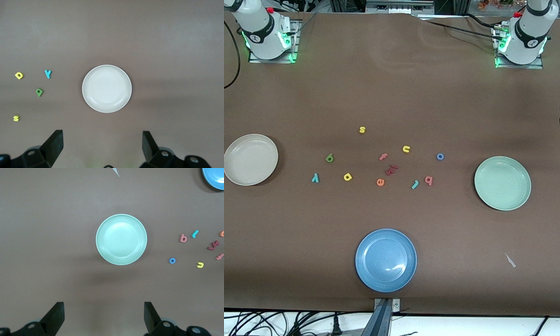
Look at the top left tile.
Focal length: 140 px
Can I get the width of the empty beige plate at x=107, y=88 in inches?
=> 8 inches
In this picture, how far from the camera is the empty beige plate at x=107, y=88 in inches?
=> 22 inches
